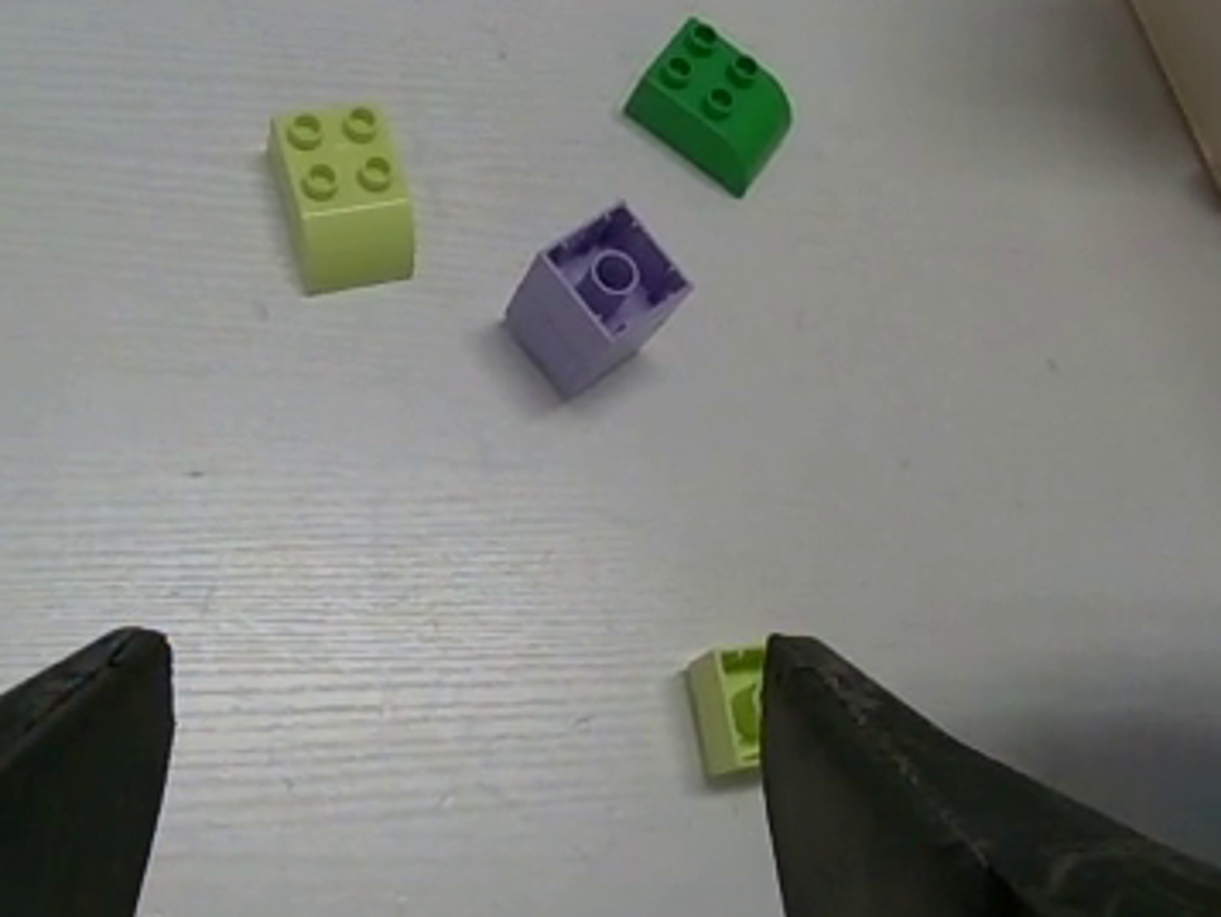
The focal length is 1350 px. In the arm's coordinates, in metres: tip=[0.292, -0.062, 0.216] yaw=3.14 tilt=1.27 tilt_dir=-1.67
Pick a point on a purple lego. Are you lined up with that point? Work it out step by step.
Purple lego: at (596, 292)
Spot straight below the gripper: (264, 863)
Gap right in the picture: about 0.073 m
Gap up in the picture: about 0.146 m
Picture right, in the arm's axes = (cos(yaw), sin(yaw)) = (cos(3.14), sin(3.14)) = (-1.000, 0.002)
Picture up, in the arm's axes = (-sin(yaw), cos(yaw)) = (-0.002, -1.000)
Move = gap right * picture right + gap up * picture up = 0.073 * (-1.000, 0.002) + 0.146 * (-0.002, -1.000) = (-0.073, -0.146) m
Goal = tip + move = (0.292, -0.062) + (-0.073, -0.146) = (0.219, -0.208) m
Distance to move = sqrt((-0.073)^2 + (-0.146)^2) = 0.163 m
Lined up (within 0.02 m)? 0.163 >= 0.02, so no
